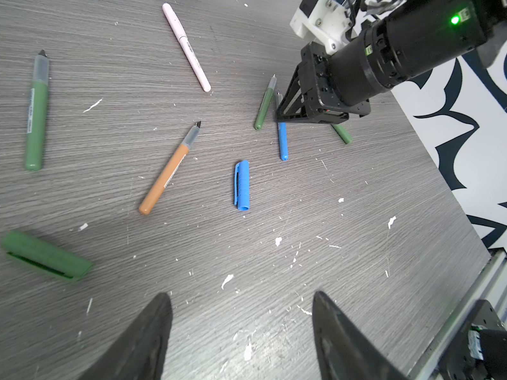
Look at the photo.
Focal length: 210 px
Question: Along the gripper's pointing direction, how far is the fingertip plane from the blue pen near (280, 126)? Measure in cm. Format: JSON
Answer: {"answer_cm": 25.6}

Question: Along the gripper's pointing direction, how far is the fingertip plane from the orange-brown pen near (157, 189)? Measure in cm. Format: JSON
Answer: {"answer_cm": 12.0}

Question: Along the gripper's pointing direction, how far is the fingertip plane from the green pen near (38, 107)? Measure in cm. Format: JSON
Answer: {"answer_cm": 13.3}

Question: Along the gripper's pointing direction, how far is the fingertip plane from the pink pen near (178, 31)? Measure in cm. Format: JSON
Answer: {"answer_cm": 29.6}

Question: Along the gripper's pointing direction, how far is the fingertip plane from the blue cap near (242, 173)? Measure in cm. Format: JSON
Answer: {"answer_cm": 17.0}

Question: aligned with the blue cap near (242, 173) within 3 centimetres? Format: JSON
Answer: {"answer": true}

